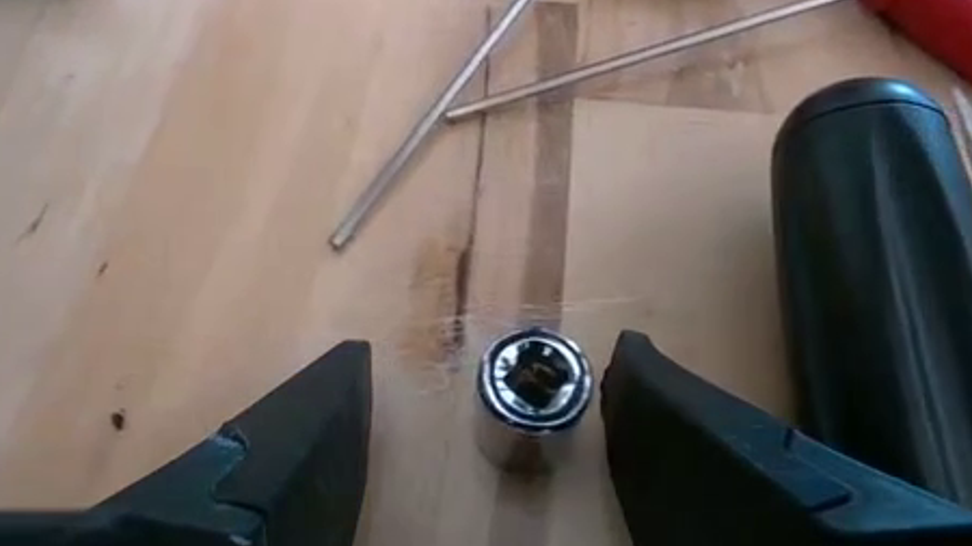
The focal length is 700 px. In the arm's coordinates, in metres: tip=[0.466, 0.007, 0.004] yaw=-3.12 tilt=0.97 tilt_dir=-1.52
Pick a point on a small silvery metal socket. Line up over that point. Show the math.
Small silvery metal socket: at (534, 370)
Spot straight below the gripper: (495, 372)
Gap right in the picture ≈ 0.005 m
Gap up in the picture ≈ -0.006 m
Picture right, in the arm's axes = (cos(yaw), sin(yaw)) = (cos(-3.12), sin(-3.12)) = (-1.000, -0.022)
Picture up, in the arm's axes = (-sin(yaw), cos(yaw)) = (0.022, -1.000)
Move = gap right · picture right + gap up · picture up = 0.005 · (-1.000, -0.022) + (-0.006) · (0.022, -1.000) = (-0.005, 0.006) m
New position = tip + move = (0.466, 0.007) + (-0.005, 0.006) = (0.461, 0.013) m
Length of the move = √((-0.005)² + 0.006²) = 0.008 m
Already lined up (within 0.02 m)? 0.008 < 0.02, so yes
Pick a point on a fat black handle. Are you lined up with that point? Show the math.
Fat black handle: at (912, 370)
Spot straight below the gripper: (495, 372)
Gap right in the picture ≈ 0.051 m
Gap up in the picture ≈ -0.009 m
Picture right, in the arm's axes = (cos(yaw), sin(yaw)) = (cos(-3.12), sin(-3.12)) = (-1.000, -0.022)
Picture up, in the arm's axes = (-sin(yaw), cos(yaw)) = (0.022, -1.000)
Move = gap right · picture right + gap up · picture up = 0.051 · (-1.000, -0.022) + (-0.009) · (0.022, -1.000) = (-0.051, 0.008) m
New position = tip + move = (0.466, 0.007) + (-0.051, 0.008) = (0.415, 0.015) m
Length of the move = √((-0.051)² + 0.008²) = 0.052 m
Lined up (within 0.02 m)? 0.052 ≥ 0.02, so no
